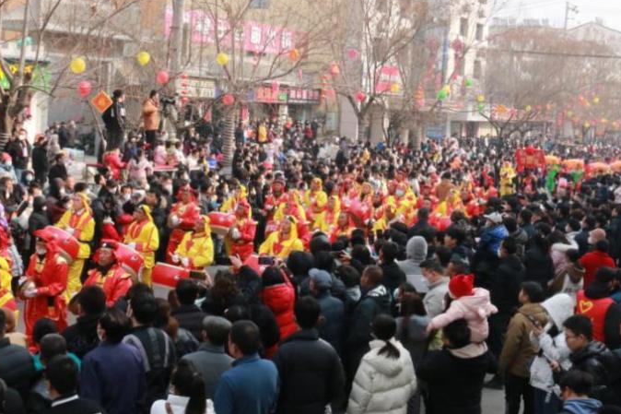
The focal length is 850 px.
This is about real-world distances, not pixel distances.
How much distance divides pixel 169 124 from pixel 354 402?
21.8 meters

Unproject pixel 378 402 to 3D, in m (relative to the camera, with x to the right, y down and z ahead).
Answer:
(0.41, 1.20, 5.33)

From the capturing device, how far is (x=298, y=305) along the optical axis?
5.16m

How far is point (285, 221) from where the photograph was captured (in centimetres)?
1039

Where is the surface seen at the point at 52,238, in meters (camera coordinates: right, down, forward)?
(-2.39, 0.29, 7.77)

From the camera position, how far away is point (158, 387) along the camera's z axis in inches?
201

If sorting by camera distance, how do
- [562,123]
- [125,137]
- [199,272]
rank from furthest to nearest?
[562,123]
[125,137]
[199,272]

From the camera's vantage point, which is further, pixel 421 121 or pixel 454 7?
pixel 454 7

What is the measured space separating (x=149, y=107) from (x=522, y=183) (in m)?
10.8

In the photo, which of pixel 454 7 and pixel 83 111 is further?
pixel 454 7

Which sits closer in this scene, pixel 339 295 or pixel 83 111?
pixel 339 295

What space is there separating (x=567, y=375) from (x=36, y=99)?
21750mm

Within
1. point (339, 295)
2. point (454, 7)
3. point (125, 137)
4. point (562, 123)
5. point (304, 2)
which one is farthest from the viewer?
point (562, 123)

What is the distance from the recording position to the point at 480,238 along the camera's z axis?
958 cm

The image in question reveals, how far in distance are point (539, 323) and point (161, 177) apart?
8688mm

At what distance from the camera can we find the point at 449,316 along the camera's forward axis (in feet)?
19.1

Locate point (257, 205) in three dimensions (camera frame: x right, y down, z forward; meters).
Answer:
(-0.89, -0.03, 14.31)

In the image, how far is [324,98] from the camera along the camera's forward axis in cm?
3507

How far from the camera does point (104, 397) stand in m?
4.62

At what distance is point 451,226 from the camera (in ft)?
31.1

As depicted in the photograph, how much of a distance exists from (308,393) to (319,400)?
0.36ft

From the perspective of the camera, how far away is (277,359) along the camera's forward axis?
513cm

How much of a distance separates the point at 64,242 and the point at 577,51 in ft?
154
